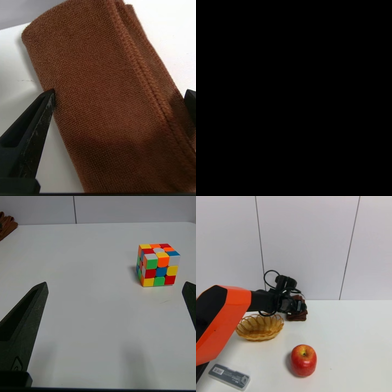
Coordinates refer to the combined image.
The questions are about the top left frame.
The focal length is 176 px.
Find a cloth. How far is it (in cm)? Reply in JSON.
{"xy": [106, 81], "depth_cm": 12.0}
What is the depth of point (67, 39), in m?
0.125
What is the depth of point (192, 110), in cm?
11.4
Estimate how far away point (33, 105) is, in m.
0.102
